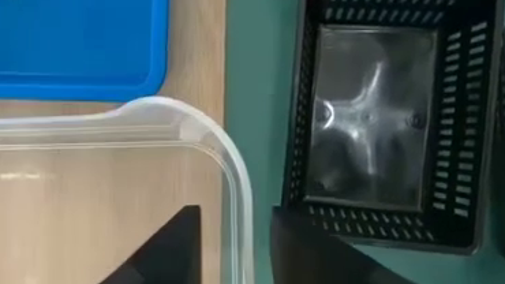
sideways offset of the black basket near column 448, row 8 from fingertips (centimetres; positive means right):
14.7
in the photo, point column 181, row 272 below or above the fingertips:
below
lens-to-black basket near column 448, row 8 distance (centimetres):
27.4
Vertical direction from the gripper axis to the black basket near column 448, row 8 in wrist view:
up
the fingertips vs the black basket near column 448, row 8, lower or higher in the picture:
lower
